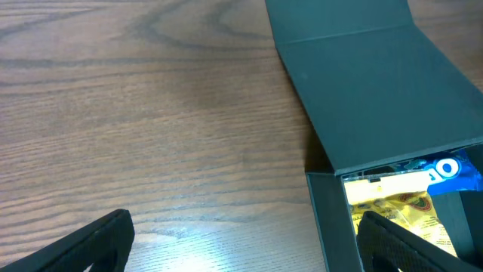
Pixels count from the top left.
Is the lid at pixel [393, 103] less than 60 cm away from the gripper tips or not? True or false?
true

